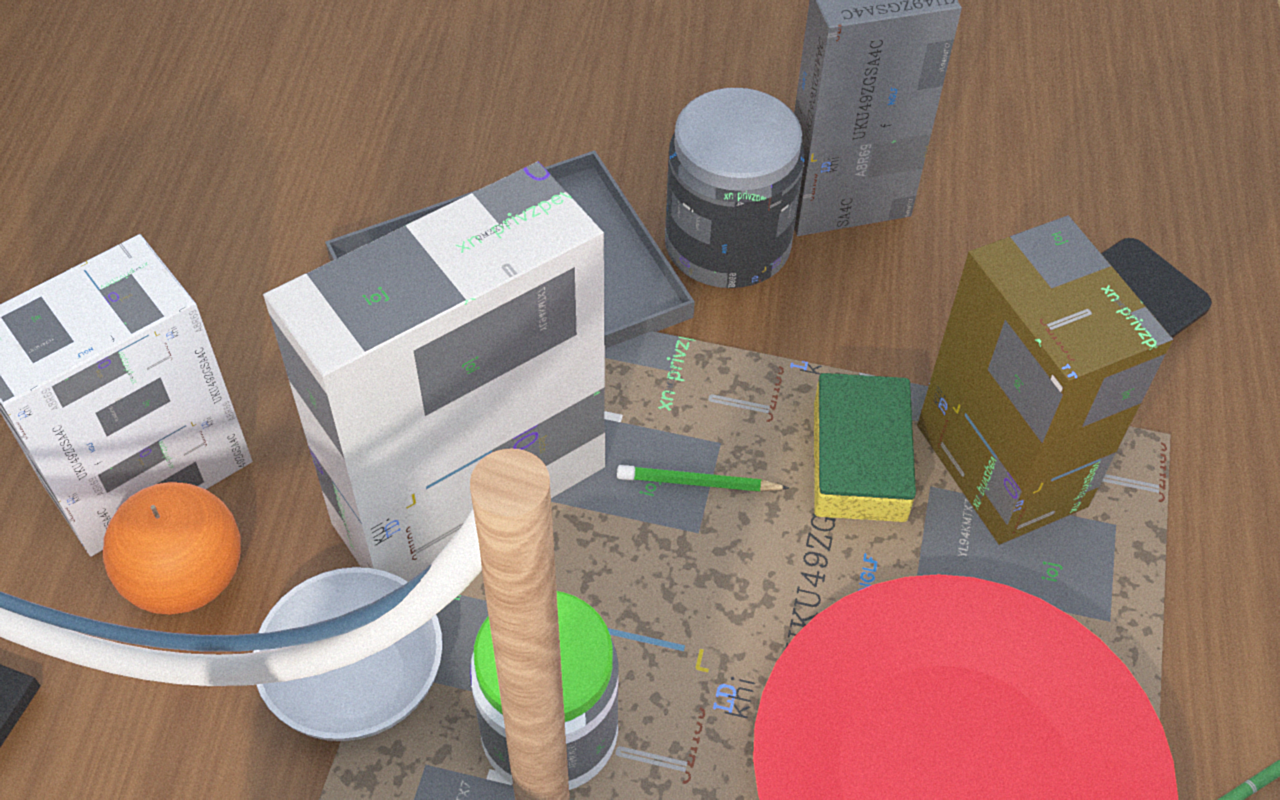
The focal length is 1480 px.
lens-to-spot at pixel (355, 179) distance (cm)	103.9
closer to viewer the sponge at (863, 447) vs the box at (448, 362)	box
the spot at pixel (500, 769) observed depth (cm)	77.2
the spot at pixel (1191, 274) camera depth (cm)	100.1
